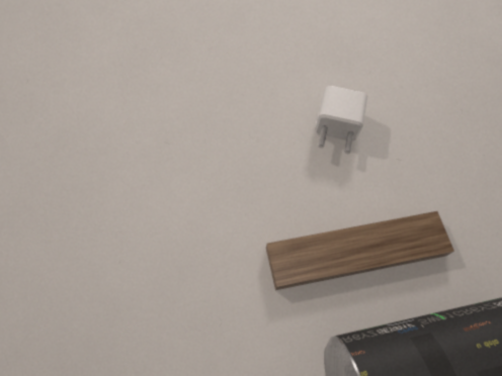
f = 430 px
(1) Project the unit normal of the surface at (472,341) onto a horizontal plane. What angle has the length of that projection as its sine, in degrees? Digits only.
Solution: 29
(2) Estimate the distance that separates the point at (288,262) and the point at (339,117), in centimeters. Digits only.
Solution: 10.8
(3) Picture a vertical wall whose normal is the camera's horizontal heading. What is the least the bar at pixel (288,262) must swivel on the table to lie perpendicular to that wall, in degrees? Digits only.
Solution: 74
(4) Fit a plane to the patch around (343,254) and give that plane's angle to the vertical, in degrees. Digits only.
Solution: 90
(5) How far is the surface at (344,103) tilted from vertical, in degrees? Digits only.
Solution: 90
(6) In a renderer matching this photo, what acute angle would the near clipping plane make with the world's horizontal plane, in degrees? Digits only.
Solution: 25
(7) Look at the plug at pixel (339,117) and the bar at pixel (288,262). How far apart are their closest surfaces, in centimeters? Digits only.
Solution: 5.3
